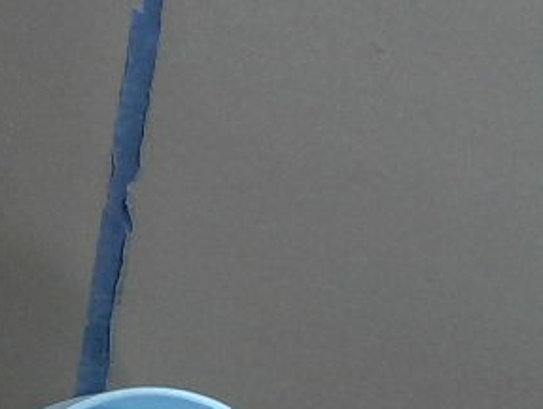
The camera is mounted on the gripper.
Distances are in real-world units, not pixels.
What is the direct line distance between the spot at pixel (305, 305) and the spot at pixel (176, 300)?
approximately 0.042 metres

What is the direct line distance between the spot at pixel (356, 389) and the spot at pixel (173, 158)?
approximately 0.094 metres

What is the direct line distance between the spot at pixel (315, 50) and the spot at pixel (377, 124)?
approximately 0.032 metres

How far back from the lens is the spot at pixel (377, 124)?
approximately 0.300 metres

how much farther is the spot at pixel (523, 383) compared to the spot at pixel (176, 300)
approximately 0.042 metres

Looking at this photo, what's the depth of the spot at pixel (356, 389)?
approximately 0.286 metres

